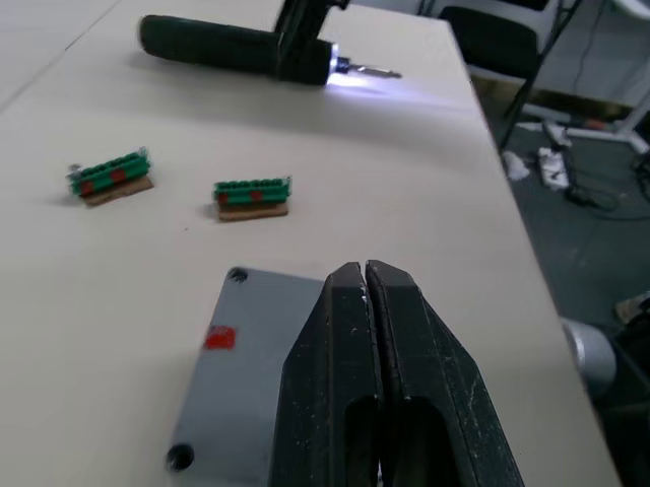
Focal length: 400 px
Prompt: What's the distance from my viewpoint to pixel <205, 440> (centimetres)? Reply in plain English.
Response: I'd estimate 11.9 centimetres.

Prompt: Estimate the distance between the camera and pixel <242, 444>. Give it in centimetres. Reply in plain English.
Response: Around 12.0 centimetres.

Prompt: What's the z-distance of pixel <595, 372> from the camera (centimetres)? Reply in plain English.
Response: Around 31.6 centimetres.

